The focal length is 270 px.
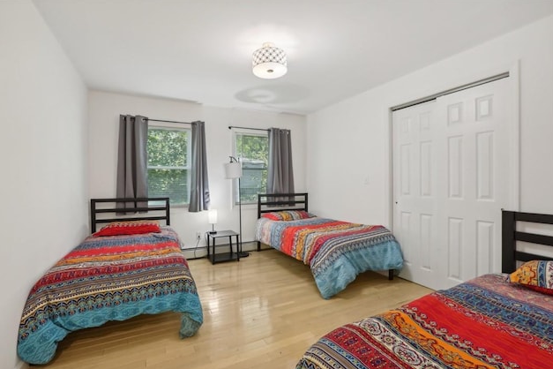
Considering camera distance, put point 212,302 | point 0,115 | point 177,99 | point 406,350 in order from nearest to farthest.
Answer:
1. point 406,350
2. point 0,115
3. point 212,302
4. point 177,99

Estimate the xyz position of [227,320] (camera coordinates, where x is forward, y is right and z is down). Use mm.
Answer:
(2386, -443, 1213)

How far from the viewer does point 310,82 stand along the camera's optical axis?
3.46 meters

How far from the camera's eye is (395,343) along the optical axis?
1.15 metres

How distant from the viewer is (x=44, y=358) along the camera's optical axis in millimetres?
1756

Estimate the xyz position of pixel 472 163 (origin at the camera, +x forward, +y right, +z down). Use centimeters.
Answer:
(264, 193, -20)

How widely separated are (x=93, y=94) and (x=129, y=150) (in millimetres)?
902

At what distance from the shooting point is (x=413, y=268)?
325 centimetres

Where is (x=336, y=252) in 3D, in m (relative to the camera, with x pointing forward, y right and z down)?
(2.86, 0.64, 0.73)

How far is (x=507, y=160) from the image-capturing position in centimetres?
237

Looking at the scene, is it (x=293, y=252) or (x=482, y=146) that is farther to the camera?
(x=293, y=252)

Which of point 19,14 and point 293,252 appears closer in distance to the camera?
point 19,14

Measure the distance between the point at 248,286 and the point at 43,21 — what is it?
10.2 feet

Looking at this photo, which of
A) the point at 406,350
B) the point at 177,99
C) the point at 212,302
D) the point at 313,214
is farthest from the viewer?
the point at 313,214

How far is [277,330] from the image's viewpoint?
221 cm

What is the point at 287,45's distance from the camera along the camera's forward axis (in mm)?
2495

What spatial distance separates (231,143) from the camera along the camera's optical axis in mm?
4623

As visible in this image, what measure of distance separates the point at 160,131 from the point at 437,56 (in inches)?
150

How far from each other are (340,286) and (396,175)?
5.35ft

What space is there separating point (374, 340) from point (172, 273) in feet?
5.43

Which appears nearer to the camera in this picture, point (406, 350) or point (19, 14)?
point (406, 350)

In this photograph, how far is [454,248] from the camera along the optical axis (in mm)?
2809

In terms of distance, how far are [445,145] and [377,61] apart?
1.15 m
